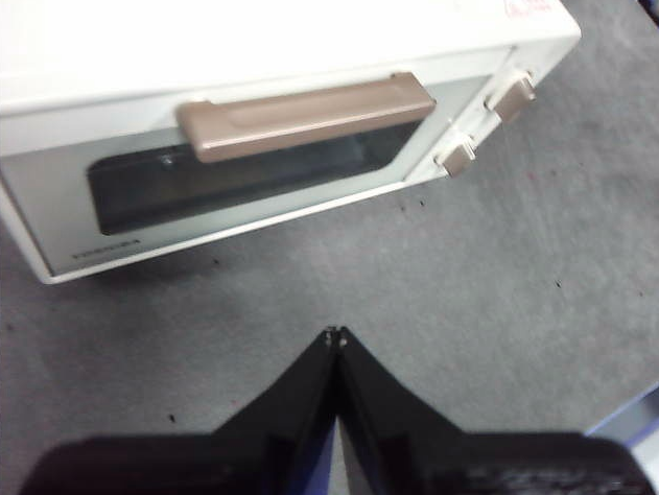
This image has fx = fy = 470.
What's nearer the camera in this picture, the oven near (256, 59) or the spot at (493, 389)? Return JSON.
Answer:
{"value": "oven near (256, 59)"}
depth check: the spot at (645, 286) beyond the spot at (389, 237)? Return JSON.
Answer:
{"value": true}
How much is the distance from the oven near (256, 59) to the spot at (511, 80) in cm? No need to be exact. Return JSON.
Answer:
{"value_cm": 19}
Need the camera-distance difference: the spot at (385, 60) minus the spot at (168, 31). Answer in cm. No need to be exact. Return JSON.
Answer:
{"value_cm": 4}
